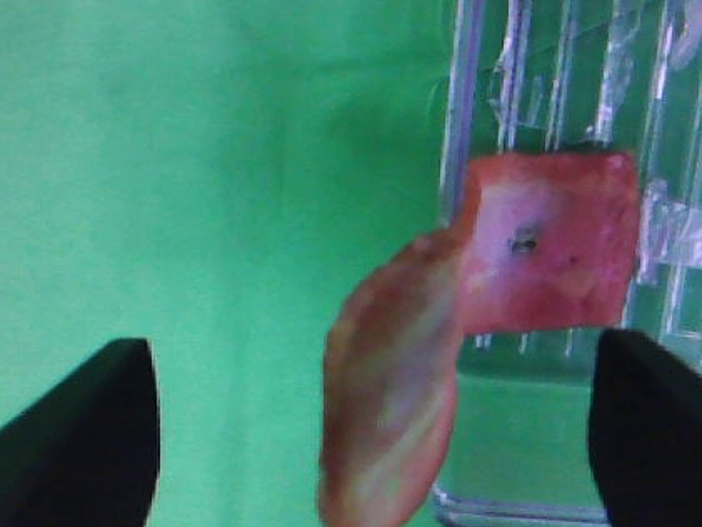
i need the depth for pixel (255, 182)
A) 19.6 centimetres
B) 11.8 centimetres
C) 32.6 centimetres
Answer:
A
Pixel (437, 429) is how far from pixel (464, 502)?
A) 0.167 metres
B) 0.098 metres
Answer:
B
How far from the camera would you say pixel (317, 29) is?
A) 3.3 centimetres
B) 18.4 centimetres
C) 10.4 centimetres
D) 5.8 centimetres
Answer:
B
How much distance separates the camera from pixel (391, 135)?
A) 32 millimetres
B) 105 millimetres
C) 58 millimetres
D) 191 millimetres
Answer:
D
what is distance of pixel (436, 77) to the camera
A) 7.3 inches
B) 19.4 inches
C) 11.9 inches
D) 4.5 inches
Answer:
A
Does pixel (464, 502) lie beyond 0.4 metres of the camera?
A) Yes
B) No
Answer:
B
